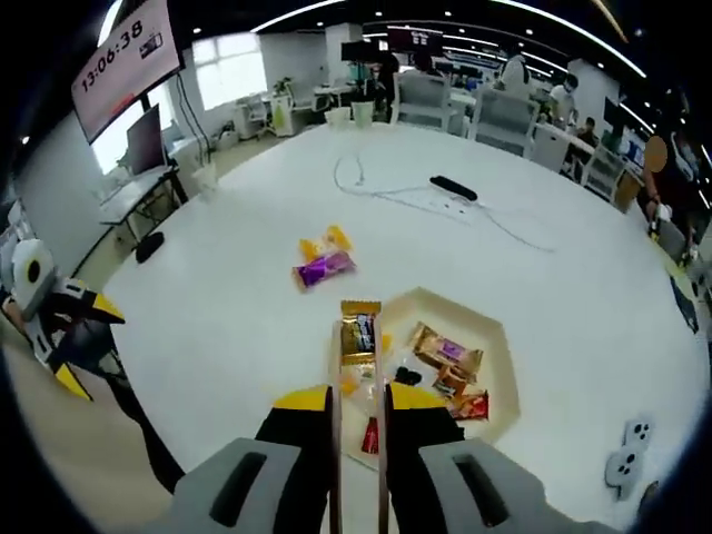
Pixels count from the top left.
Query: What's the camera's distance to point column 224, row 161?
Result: about 287.5cm
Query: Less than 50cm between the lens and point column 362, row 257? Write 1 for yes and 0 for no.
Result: 1
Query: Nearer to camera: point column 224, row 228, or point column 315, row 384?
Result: point column 315, row 384
